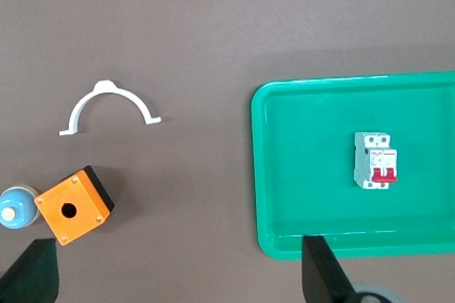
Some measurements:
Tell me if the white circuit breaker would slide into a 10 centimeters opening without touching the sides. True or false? True
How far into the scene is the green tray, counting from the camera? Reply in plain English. Measured from the camera, the green tray is 61.0 centimeters away.
